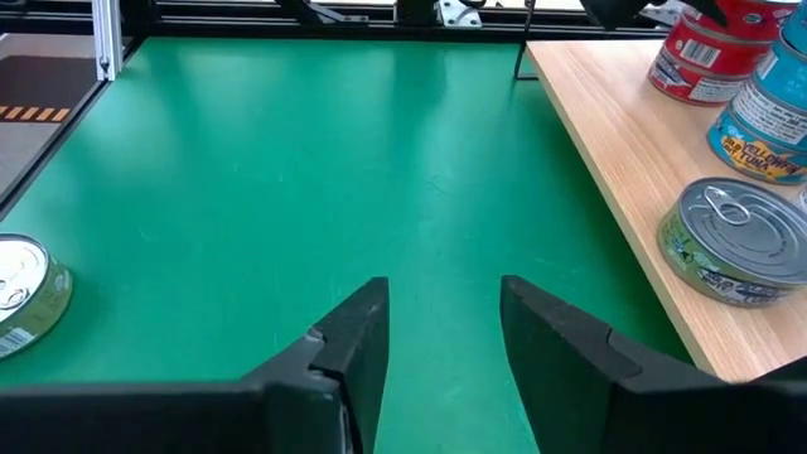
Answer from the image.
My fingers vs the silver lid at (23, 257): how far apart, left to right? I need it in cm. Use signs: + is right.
-27.3
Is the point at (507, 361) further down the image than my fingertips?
yes
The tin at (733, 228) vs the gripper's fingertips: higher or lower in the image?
higher
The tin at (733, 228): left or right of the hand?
right
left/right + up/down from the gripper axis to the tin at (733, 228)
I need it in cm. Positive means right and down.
[19.7, 3.5]
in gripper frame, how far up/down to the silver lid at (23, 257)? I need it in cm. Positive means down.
6.2
